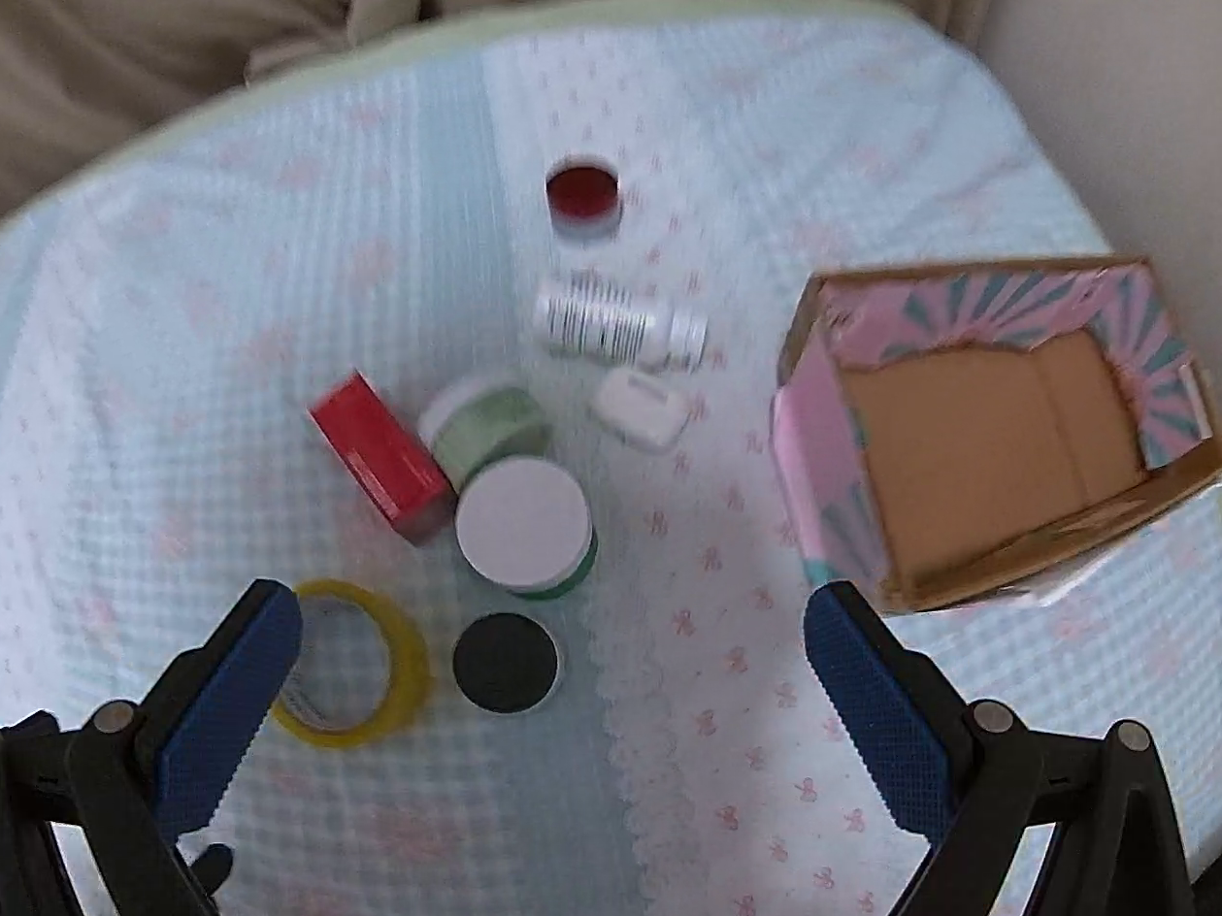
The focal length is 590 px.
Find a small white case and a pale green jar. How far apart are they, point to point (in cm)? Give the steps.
Small white case: at (639, 408), depth ≈ 35.5 cm
Pale green jar: at (486, 426), depth ≈ 31.8 cm
Difference in the image plane ≈ 8.8 cm
Depth difference = 35.5 − 31.8 = 3.7 cm
Total distance = √(difference in the image plane² + depth difference²) = √(8.8² + 3.7²) = 9.5 cm
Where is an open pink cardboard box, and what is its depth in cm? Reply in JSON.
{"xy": [996, 436], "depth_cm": 31.6}
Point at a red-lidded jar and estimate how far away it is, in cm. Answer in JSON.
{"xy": [583, 203], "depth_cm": 39.9}
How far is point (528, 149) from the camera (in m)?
0.464
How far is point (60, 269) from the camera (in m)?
0.503
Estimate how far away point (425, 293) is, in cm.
41.7
